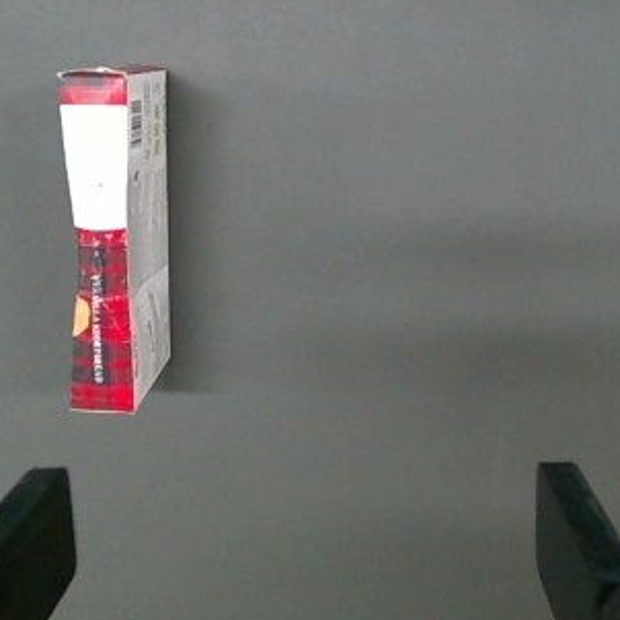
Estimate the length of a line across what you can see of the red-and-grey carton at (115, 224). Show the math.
Physical size ≈ 20.3 cm
Edge pixels: (111, 68), (121, 413)
Size in the image = √((121 − 111)² + (413 − 68)²) = 345 px
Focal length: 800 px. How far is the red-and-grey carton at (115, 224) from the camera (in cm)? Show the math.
Distance = focal length × physical size / size in the image = 800 × 20.3 / 345 = 47.1 cm
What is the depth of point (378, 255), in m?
0.548
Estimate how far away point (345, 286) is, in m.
0.552
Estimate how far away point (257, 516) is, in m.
0.585
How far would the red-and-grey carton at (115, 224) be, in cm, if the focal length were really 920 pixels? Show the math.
Distance = focal length × physical size / size in the image = 920 × 20.3 / 345 = 54.1 cm
